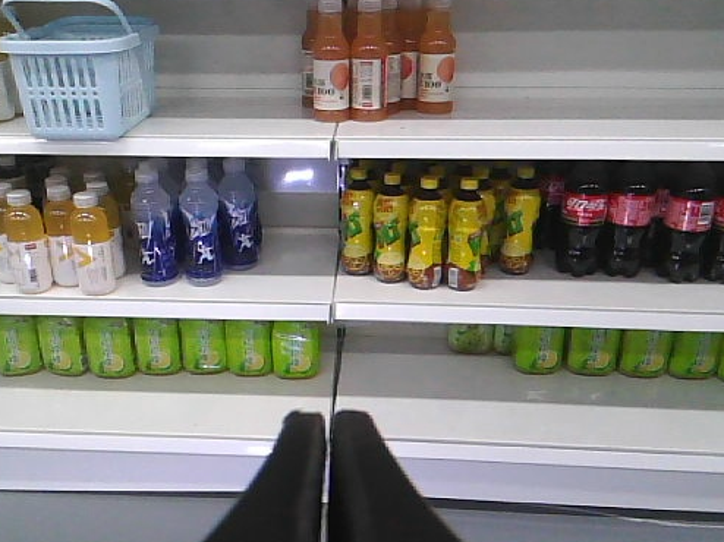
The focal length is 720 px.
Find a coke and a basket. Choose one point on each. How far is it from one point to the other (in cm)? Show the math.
Coke: pixel (629, 221), depth ≈ 132.1 cm
Basket: pixel (72, 73), depth ≈ 110.5 cm
Gap in the image plane ≈ 95.7 cm
Depth gap = 132.1 − 110.5 = 21.6 cm
Distance = √(gap in the image plane² + depth gap²) = √(95.7² + 21.6²) = 98.1 cm
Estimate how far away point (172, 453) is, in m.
1.378
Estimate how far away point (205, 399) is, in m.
1.464
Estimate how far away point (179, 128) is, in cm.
124.1
